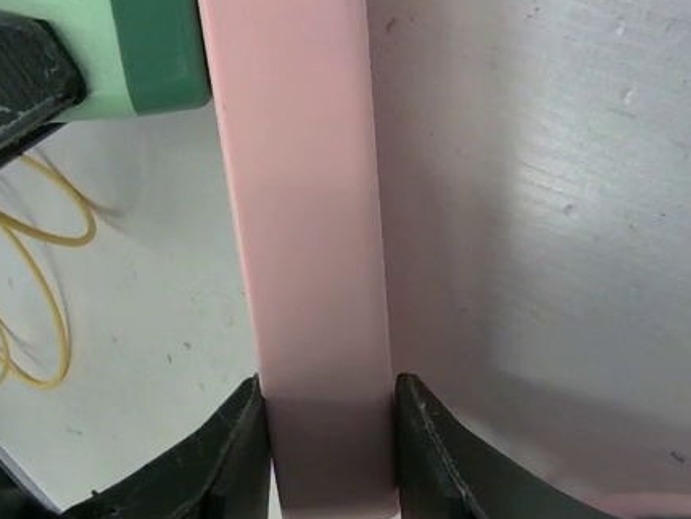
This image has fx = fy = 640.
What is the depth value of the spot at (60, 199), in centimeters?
Maybe 24.5 cm.
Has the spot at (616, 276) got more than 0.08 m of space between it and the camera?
Yes
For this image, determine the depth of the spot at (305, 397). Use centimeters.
About 12.5 cm.
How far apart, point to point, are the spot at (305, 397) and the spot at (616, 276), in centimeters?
Close to 6.4 cm.
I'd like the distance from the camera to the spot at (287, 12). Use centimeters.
10.3 cm or so.
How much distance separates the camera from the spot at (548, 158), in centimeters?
Estimated at 12.3 cm.
